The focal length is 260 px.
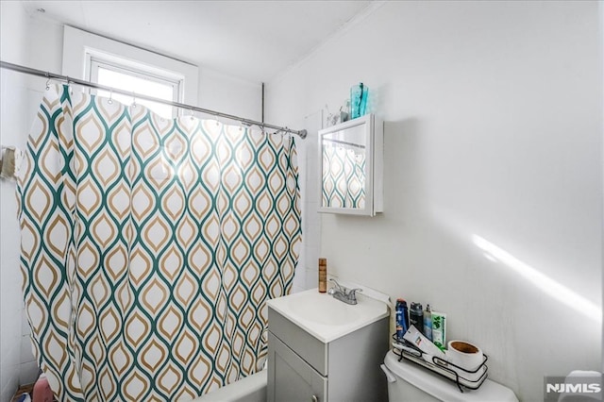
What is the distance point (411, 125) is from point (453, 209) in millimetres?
441

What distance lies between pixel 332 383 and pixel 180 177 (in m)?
1.20

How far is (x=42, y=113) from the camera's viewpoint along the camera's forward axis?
41.8 inches

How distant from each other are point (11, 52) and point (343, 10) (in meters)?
1.72

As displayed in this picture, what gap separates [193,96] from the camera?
203 centimetres

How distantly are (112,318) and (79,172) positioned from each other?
26.9 inches

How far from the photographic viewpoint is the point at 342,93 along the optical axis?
1605 mm

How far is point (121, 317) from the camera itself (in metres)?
1.22

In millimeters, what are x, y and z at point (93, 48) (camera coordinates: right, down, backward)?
(-1346, -986, -1670)

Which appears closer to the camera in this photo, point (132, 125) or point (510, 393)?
point (510, 393)

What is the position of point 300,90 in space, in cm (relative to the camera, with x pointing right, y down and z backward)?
(-1, -84, -196)

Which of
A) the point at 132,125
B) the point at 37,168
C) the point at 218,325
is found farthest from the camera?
the point at 218,325

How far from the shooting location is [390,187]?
130cm

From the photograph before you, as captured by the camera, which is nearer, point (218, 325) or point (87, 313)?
point (87, 313)

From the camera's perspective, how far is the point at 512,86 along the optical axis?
3.01 feet

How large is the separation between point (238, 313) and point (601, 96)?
1.79 metres

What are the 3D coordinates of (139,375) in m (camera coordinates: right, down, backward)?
(-0.79, 0.85, -1.26)

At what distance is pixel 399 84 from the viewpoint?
1286 mm

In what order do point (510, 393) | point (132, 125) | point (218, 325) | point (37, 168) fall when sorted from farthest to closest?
point (218, 325) > point (132, 125) > point (37, 168) > point (510, 393)

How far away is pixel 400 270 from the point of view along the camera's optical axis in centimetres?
125

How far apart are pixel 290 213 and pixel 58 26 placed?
6.05 feet

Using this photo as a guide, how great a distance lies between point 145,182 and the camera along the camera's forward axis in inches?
50.1

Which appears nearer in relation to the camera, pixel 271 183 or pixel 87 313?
pixel 87 313
